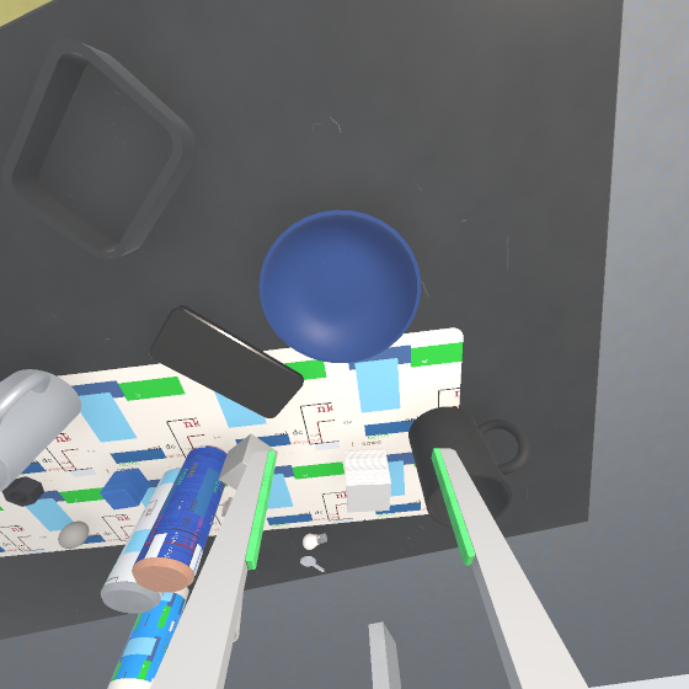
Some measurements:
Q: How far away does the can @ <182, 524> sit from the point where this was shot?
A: 31.0 centimeters
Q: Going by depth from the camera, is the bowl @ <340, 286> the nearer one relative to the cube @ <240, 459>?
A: yes
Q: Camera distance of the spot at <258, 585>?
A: 56.1 centimeters
